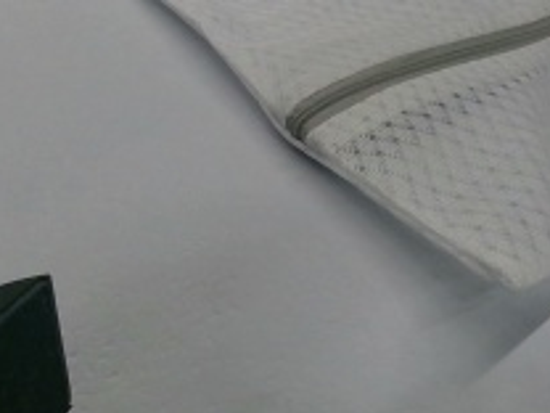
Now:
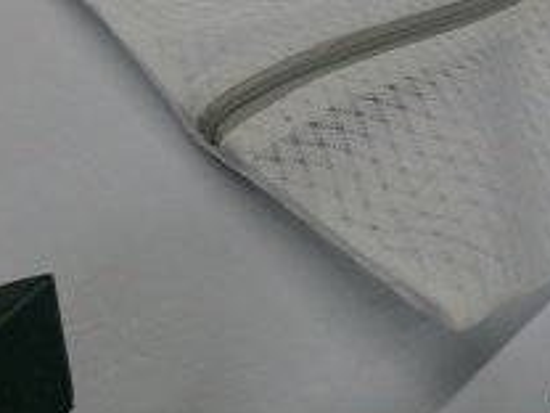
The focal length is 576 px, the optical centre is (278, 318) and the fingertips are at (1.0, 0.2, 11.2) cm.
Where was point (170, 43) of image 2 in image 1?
[260, 54]
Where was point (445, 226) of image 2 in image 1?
[504, 209]
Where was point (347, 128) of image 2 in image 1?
[418, 128]
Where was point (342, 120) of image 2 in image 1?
[413, 121]
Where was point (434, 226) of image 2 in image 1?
[494, 209]
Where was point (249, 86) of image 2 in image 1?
[331, 91]
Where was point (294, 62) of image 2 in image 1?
[370, 72]
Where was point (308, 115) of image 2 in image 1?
[383, 116]
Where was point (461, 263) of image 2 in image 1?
[517, 238]
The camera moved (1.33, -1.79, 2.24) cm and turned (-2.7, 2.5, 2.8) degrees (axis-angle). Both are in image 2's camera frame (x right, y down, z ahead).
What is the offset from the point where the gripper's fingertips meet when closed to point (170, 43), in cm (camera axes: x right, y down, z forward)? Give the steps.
Same point in image 1: (260, 54)
Lens distortion: small
Corrected for the turn = (260, 54) rotated by (2.7, -2.5, -2.8) degrees = (220, 21)
Shift in x = 220 − 170 = 50 px
Pixels from centre = 220 − 278 = -58 px
Depth = (focal length × move right − pixels from centre × move ahead) ÷ shift = (576 × 1.33 − (-58) × 2.24) ÷ 50 = (766.08 − (-129.92)) ÷ 50 = 896 ÷ 50 = 17.9 cm
Right of the camera = (x − centre x) × depth ÷ focal length = (170 − 278) × 17.9 ÷ 576 = -3.4 cm
Down from the camera = (y − centre y) × depth ÷ focal length = (43 − 318) × 17.9 ÷ 576 = -8.5 cm
From the fingertips = (right, down, depth) − fingertips = (-3.4, -8.5, 17.9) − (1.0, 0.2, 11.2) = (-4.4, -8.7, 6.7) cm
Would closing now pinch that exact spot? no
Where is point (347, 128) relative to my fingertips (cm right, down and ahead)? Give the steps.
Same point in image 1: (418, 128)
Lens distortion: small
Corrected for the turn = (418, 128) rotated by (2.7, -2.5, -2.8) degrees = (384, 93)
Shift in x = 384 − 347 = 37 px
Pixels from centre = 384 − 278 = 106 px
Depth = (focal length × move right − pixels from centre × move ahead) ÷ shift = (576 × 1.33 − 106 × 2.24) ÷ 37 = (766.08 − 237.44) ÷ 37 = 528.64 ÷ 37 = 14.3 cm
Right of the camera = (x − centre x) × depth ÷ focal length = (347 − 278) × 14.3 ÷ 576 = 1.7 cm
Down from the camera = (y − centre y) × depth ÷ focal length = (128 − 318) × 14.3 ÷ 576 = -4.7 cm
From the fingertips = (right, down, depth) − fingertips = (1.7, -4.7, 14.3) − (1.0, 0.2, 11.2) = (0.7, -4.9, 3.1) cm
Would closing now pinch that exact spot? no
